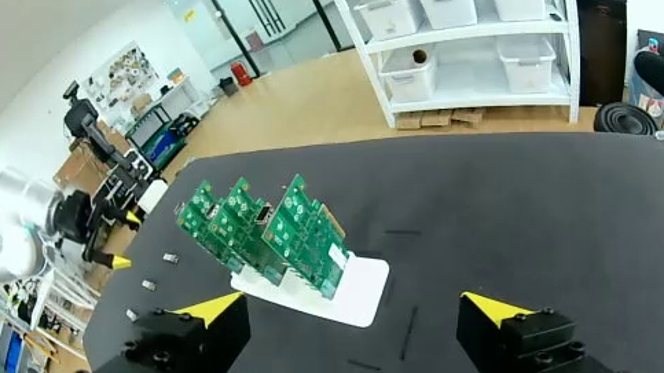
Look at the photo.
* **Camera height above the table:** 28 cm.
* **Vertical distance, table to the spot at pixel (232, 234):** 12 cm.
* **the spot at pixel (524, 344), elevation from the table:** 19 cm.
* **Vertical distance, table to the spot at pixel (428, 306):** 0 cm.
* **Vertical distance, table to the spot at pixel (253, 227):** 10 cm.
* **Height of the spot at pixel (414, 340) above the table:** 0 cm.
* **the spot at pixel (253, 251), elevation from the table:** 9 cm.
